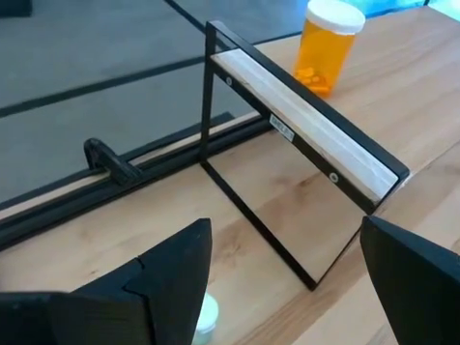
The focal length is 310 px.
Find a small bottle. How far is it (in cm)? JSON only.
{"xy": [334, 18], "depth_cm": 22.5}
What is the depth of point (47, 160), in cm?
136.3
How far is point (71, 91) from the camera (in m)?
1.68
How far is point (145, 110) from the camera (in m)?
1.69
